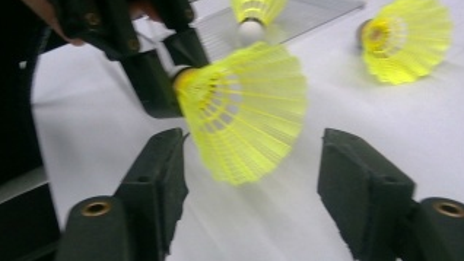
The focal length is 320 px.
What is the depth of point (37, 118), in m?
0.299
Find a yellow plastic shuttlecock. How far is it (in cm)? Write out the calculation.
Location: (406, 32)
Edges: (391, 3), (423, 75)
Size in the image = √((423 - 391)² + (75 - 3)²) = 79 px
Actual size ≈ 6.1 cm
Depth = focal length × actual size / size in the image = 320 × 6.1 / 79 = 24.7 cm
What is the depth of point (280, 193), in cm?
18.8
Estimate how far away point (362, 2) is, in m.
0.361
